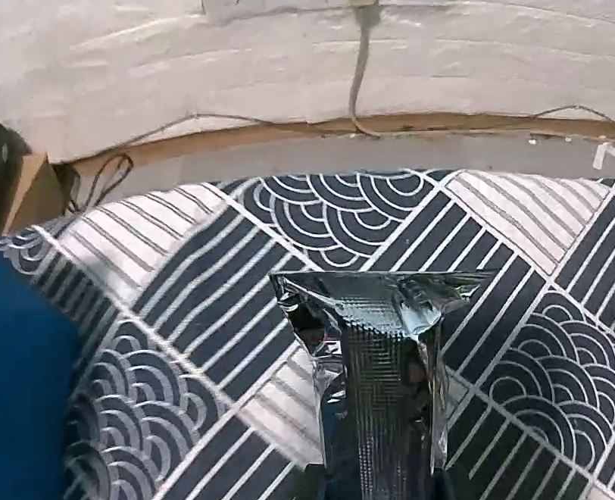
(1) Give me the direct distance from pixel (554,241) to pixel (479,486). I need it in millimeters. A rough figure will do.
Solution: 132
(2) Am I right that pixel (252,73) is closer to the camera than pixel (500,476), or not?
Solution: No.
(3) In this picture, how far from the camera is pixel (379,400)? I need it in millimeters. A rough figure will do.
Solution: 98
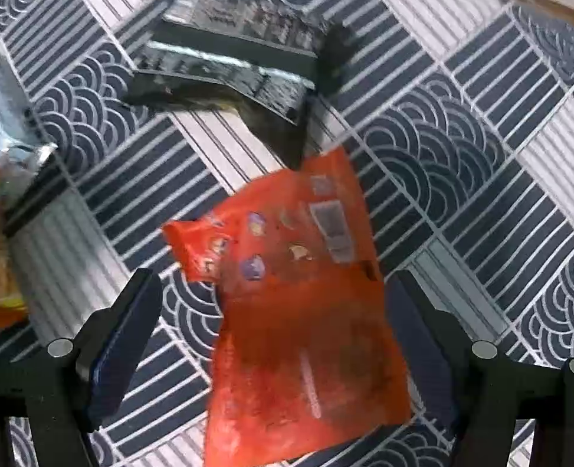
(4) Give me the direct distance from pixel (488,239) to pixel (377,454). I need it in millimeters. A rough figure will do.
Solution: 135
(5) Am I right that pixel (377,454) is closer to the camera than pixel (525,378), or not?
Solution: No.
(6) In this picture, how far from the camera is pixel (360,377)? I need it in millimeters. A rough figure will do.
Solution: 165
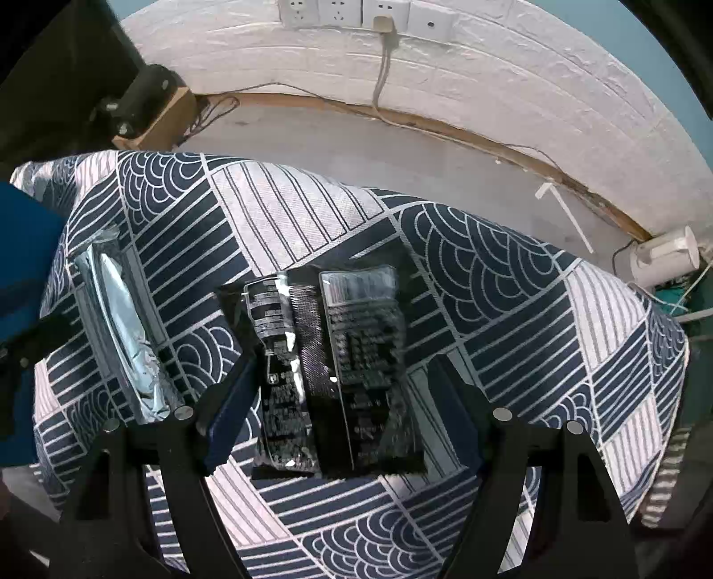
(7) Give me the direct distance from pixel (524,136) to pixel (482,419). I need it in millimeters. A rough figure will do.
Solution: 675
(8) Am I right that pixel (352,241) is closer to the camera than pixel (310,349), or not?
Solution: No.
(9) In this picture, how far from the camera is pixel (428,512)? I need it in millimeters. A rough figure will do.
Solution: 120
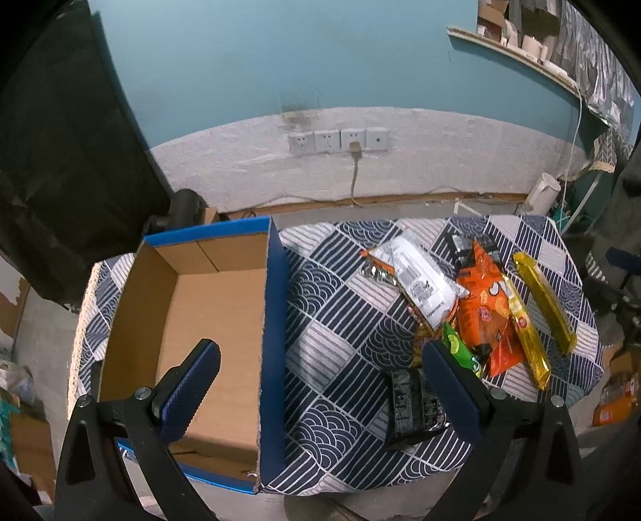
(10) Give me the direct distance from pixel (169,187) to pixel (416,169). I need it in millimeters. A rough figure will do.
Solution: 961
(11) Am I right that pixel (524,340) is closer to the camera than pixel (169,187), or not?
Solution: Yes.
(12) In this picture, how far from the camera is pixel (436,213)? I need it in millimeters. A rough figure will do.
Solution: 921
